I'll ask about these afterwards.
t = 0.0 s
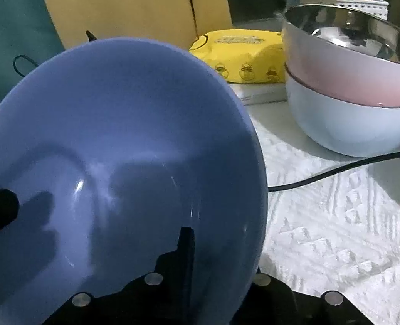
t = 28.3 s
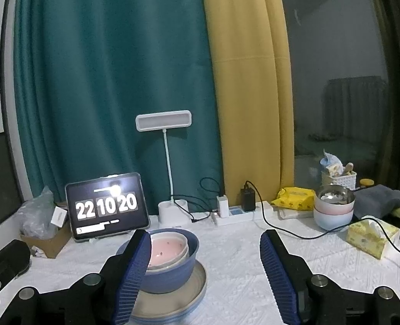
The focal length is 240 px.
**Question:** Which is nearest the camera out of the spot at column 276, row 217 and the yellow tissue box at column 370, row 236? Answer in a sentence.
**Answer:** The yellow tissue box at column 370, row 236 is closer.

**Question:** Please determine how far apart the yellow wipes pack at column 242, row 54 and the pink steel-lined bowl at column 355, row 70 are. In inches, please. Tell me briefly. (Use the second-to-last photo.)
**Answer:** roughly 6.0in

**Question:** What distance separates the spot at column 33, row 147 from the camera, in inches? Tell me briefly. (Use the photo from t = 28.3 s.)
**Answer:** Estimated at 24.7in.

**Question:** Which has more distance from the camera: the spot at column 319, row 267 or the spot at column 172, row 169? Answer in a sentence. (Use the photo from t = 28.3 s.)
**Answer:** That's the spot at column 172, row 169.

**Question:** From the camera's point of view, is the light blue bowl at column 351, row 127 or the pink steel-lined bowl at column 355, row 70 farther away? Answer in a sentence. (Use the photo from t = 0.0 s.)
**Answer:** My answer is the light blue bowl.

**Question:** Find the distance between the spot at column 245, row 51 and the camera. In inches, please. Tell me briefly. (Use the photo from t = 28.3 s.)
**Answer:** Depth: 23.9in.

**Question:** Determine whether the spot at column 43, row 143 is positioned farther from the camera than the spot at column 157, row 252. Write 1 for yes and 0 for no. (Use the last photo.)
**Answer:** 1

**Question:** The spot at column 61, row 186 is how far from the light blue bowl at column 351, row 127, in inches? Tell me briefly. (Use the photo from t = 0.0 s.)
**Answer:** Roughly 8.0in.

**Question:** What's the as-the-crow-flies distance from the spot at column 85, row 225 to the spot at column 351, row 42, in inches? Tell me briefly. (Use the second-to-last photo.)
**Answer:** Approximately 9.9in.

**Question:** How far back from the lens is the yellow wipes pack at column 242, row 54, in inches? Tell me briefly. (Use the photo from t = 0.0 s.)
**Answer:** Approximately 9.1in.

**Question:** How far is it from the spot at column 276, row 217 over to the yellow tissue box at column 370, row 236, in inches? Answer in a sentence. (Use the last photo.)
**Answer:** I get 12.7in.

